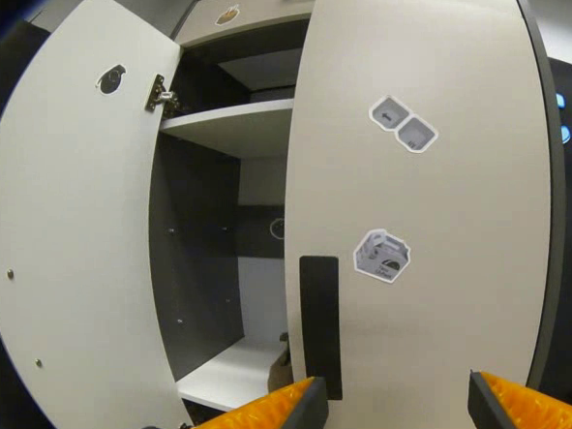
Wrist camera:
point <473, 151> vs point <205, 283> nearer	Point <473, 151>
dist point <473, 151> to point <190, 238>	45.7 cm
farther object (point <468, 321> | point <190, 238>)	Point <190, 238>
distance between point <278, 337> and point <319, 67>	60.6 cm
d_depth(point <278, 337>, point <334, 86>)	35.4 cm
